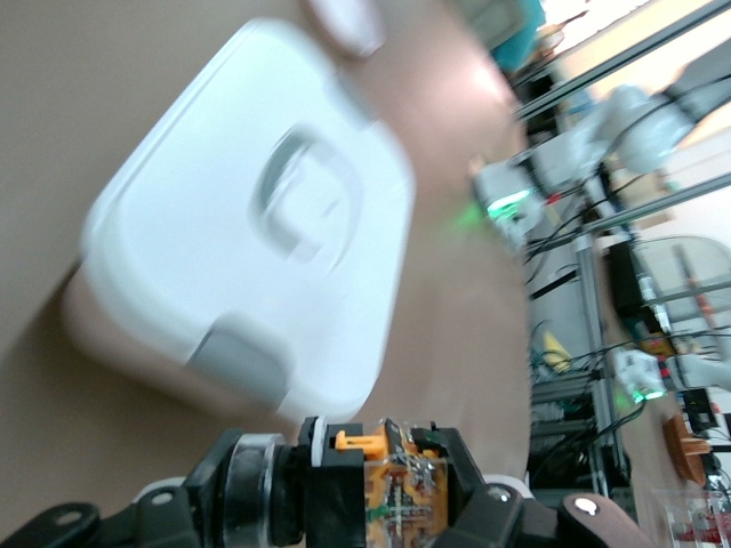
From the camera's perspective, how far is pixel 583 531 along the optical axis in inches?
3.53

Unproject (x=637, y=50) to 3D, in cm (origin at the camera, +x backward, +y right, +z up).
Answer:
(-150.8, 92.4, 78.5)

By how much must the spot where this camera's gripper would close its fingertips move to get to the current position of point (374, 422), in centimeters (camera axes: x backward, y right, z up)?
(-40.5, 1.7, -12.3)

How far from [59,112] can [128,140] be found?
59mm

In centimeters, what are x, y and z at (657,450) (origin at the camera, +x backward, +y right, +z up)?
(-163.4, 107.4, -63.9)

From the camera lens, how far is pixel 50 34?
41.5 cm

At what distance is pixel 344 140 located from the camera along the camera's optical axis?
43.9 cm

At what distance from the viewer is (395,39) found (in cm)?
104.5

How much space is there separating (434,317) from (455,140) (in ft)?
1.814

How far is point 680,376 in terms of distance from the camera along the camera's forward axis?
1.646m

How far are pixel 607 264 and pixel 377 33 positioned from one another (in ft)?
5.175

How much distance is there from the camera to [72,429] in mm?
329

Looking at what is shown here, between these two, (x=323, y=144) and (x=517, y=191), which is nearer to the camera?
(x=323, y=144)

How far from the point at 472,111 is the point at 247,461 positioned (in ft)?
4.420

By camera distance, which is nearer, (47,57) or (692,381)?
(47,57)

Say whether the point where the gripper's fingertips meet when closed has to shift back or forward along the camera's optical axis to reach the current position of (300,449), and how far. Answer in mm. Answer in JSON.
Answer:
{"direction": "back", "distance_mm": 35}

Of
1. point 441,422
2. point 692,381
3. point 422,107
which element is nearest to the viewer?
point 441,422

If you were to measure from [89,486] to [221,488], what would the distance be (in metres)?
0.288

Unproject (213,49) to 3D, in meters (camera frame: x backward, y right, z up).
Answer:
(-0.569, -0.202, 0.297)

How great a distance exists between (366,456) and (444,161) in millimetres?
970

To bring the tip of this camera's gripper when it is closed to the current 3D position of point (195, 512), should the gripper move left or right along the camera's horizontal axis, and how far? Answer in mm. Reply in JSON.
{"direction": "left", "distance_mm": 32}

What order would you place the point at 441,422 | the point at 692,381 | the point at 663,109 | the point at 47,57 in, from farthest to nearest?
the point at 692,381
the point at 663,109
the point at 441,422
the point at 47,57

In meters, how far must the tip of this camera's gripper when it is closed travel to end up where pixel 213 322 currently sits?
0.145

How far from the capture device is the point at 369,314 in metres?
0.388

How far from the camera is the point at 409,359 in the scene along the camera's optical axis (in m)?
0.672

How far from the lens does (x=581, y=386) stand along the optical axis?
1.571 meters
